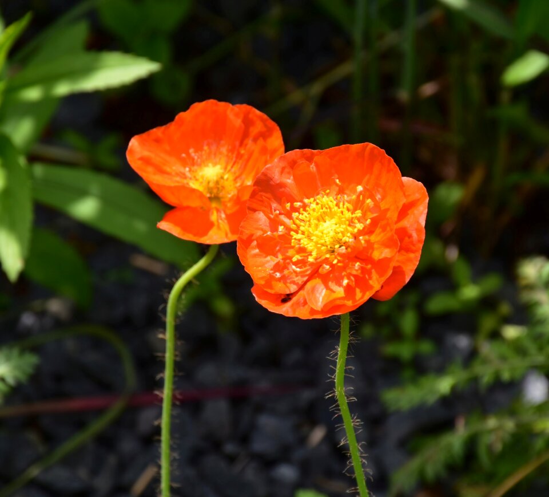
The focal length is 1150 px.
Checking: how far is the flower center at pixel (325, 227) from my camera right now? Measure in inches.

The distance from the camera to the flower center at pixel (325, 227) is 15.3 inches.

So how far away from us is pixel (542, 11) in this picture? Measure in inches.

From the viewpoint of this photo, pixel (542, 11) is 22.5 inches away.

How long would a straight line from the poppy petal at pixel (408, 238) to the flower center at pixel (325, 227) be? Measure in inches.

Measured point to point, the poppy petal at pixel (408, 238) and the flower center at pixel (325, 227) are 1.2 inches apart.

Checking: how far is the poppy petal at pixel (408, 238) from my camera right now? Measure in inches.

The distance between the camera and the poppy petal at pixel (408, 238) comes out to 14.8 inches.

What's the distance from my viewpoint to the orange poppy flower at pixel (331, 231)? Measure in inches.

The orange poppy flower at pixel (331, 231) is at a depth of 15.2 inches.

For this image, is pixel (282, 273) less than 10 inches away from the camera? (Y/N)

N

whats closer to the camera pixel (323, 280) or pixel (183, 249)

Measured from the camera, the closer of pixel (323, 280) and pixel (183, 249) is pixel (323, 280).

